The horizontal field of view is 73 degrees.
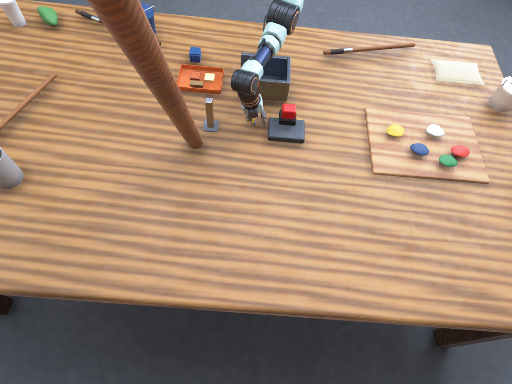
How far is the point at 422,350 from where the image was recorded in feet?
5.596

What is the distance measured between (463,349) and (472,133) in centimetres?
108.3

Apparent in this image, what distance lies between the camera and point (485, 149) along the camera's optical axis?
1365mm

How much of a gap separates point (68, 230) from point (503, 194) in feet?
4.961

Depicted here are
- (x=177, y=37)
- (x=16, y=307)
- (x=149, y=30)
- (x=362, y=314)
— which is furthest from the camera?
(x=16, y=307)

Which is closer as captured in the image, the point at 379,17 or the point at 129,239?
the point at 129,239

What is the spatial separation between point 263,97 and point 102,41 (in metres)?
0.768

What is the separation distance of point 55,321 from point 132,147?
1017mm

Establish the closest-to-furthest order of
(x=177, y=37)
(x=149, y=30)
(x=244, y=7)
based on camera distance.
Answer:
(x=149, y=30) < (x=177, y=37) < (x=244, y=7)

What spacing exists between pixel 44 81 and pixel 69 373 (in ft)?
4.150

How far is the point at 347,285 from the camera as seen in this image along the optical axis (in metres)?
1.068

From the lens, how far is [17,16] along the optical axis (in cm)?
149.0

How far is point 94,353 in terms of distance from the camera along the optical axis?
1.607 metres

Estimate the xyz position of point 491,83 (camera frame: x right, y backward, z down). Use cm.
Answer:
(105.5, -155.2, -48.6)

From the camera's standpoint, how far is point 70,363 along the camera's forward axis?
5.189ft

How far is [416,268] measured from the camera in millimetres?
1109

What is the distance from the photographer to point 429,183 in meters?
1.270

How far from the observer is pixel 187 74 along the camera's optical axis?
1454mm

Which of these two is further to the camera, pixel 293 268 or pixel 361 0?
pixel 361 0

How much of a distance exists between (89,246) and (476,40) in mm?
3333

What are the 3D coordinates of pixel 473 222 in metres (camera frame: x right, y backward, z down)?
(0.755, -1.203, 0.106)

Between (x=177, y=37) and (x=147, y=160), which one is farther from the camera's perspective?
(x=177, y=37)

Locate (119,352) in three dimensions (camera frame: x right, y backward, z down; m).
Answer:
(-0.637, -1.616, 0.748)
